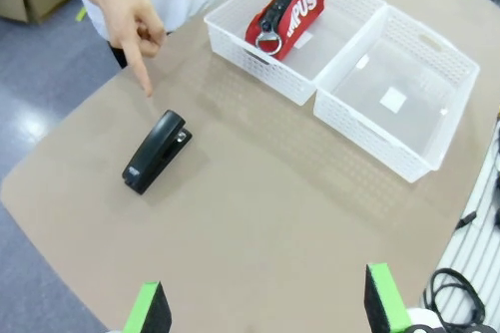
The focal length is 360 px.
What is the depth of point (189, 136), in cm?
53.7
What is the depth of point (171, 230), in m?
0.485
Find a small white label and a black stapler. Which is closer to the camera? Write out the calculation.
Small white label: at (392, 99), depth: about 58.3 cm
Black stapler: at (169, 137), depth: about 48.4 cm
Compare the depths: 48.4 < 58.3
Answer: black stapler
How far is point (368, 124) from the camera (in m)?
0.475
